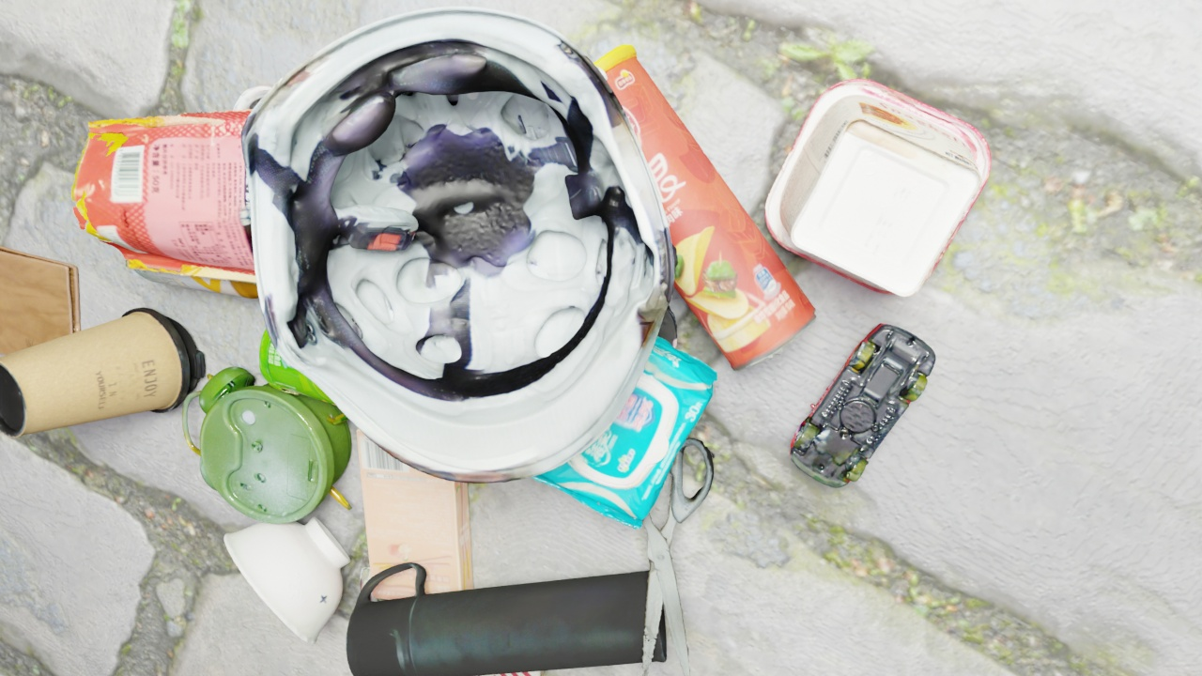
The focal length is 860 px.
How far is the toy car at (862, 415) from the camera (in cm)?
58.6
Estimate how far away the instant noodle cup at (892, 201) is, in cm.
51.0
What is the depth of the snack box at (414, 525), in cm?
71.5
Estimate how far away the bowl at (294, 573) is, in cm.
72.9
